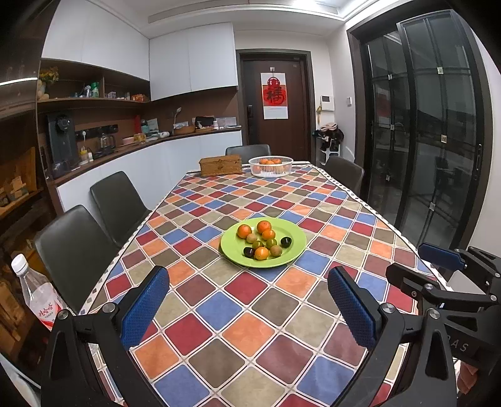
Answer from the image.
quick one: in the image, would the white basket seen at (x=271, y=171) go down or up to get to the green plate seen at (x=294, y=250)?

down

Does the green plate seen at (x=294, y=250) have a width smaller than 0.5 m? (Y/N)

Y.

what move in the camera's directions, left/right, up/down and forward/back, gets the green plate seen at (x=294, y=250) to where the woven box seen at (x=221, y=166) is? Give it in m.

0.265 to the left, 0.358 up, 0.657 forward

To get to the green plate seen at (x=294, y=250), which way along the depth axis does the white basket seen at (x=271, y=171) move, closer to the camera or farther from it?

closer

